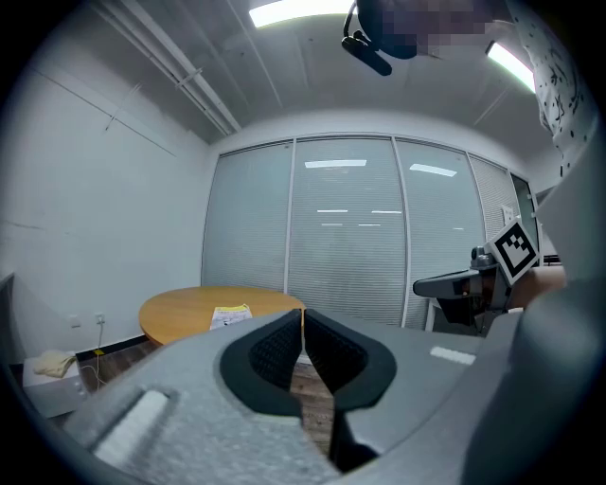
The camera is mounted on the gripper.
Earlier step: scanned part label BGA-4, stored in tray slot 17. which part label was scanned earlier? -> BGA-4
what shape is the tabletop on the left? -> The tabletop is rounded.
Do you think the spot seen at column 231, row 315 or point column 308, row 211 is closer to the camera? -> spot seen at column 231, row 315
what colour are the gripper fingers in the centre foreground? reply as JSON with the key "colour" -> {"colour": "black"}
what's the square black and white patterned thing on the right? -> A fiducial marker tag.
